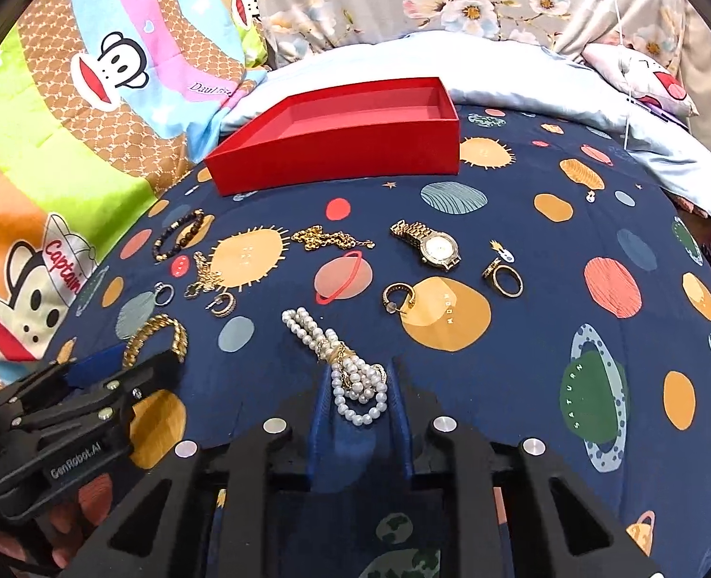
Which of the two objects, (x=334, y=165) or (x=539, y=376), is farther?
(x=334, y=165)

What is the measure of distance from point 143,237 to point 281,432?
12.91 inches

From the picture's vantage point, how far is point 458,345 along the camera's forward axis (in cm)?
13.3

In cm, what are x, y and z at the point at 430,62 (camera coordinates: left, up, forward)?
(-17.5, 53.8, 53.2)

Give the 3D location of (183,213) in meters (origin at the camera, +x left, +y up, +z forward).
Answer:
(0.197, 0.088, 0.290)

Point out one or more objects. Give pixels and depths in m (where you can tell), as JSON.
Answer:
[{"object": "pearl bracelet", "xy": [349, 367]}, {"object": "empty red box", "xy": [339, 138], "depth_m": 0.217}, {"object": "gold ring", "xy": [504, 277]}, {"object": "hoop earring", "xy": [399, 298]}, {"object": "gold watch", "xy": [430, 246], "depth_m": 0.167}]

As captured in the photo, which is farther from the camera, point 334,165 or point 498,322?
point 334,165

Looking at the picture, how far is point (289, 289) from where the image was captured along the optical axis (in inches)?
7.02

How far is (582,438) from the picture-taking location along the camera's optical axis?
0.289 feet

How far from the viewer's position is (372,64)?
58.1 centimetres

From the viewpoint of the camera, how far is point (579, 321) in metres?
0.12

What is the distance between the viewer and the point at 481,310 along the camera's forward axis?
0.14 meters

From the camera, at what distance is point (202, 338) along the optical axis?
16.5cm

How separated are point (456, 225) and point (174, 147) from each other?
0.50 m

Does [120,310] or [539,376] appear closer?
[539,376]

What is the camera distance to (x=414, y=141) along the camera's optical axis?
20.9cm

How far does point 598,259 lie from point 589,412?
107 millimetres

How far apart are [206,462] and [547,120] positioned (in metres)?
0.52
